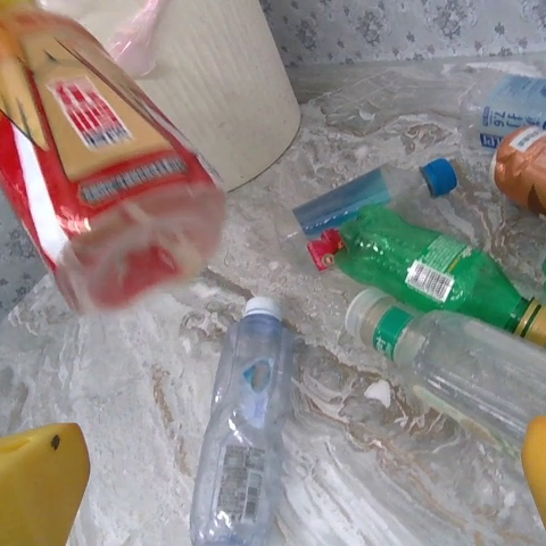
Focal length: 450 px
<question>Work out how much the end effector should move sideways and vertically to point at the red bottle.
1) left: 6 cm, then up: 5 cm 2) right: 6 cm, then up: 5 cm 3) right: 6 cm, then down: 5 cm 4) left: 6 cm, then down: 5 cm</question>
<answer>1)</answer>
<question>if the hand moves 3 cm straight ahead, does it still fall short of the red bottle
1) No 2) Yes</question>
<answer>2)</answer>
